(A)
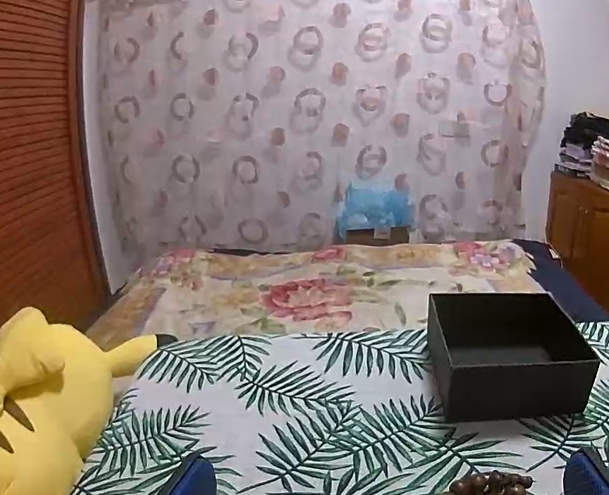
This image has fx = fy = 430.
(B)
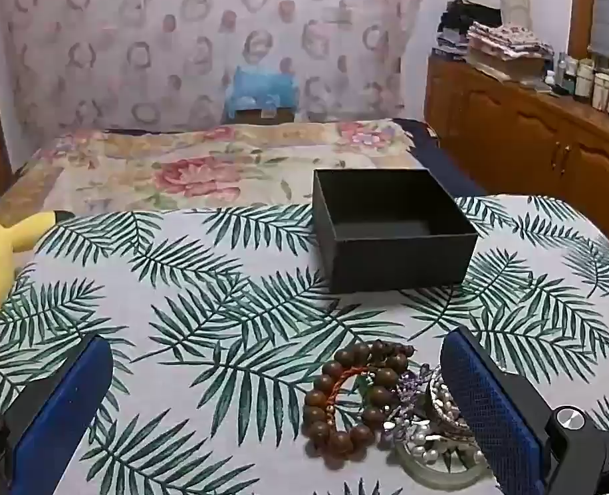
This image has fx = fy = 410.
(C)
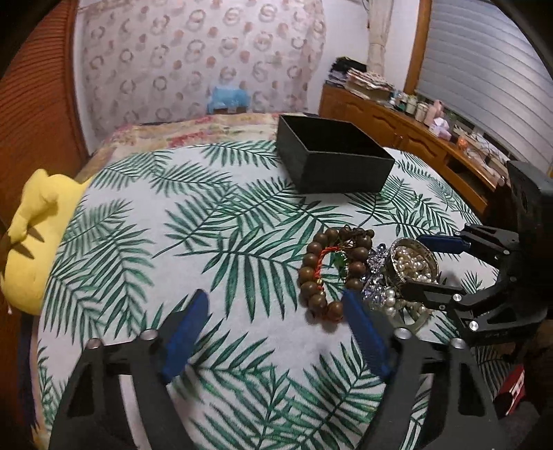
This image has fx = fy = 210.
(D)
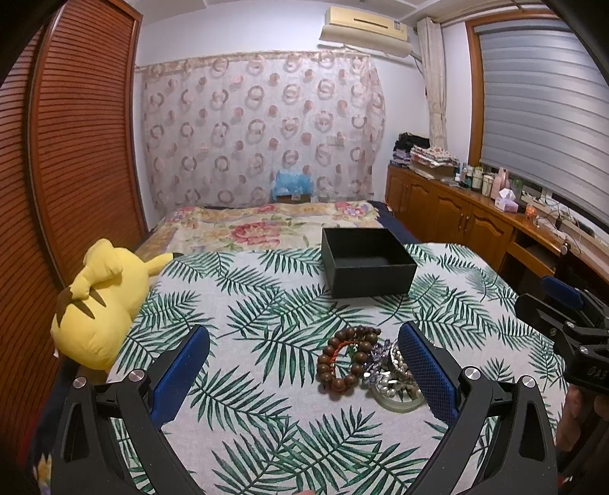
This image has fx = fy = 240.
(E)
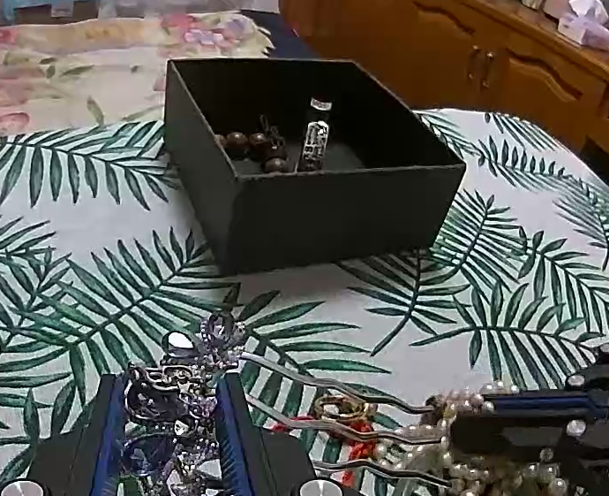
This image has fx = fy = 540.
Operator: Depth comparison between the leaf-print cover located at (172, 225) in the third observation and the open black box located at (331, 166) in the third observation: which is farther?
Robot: the open black box
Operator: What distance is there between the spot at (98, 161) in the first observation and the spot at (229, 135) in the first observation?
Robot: 0.74 metres
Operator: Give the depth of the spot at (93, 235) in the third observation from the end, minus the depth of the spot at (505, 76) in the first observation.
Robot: -1.78 metres
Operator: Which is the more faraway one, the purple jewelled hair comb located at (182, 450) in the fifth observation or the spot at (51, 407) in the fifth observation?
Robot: the spot at (51, 407) in the fifth observation
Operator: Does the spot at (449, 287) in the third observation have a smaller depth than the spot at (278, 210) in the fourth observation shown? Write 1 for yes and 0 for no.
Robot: 1
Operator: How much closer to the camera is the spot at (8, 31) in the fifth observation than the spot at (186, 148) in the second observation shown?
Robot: 0.22 metres
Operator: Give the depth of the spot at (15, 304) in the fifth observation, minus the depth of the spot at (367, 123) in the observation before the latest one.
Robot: -1.74 metres
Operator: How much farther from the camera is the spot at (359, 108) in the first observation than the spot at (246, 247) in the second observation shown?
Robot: 1.68 metres
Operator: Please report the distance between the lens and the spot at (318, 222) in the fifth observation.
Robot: 0.25 metres
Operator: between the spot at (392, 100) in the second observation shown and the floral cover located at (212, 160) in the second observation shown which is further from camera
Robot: the spot at (392, 100) in the second observation shown
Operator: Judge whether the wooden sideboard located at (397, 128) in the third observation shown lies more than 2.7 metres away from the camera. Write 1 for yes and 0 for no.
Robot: 0
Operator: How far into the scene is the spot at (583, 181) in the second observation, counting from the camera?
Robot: 1.22 metres
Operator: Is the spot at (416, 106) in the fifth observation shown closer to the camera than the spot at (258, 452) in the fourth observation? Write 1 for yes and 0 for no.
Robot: 0
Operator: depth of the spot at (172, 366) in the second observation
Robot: 0.28 metres
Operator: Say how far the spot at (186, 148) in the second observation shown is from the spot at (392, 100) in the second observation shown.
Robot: 1.34 metres
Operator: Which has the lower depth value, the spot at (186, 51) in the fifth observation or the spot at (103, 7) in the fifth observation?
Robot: the spot at (186, 51) in the fifth observation
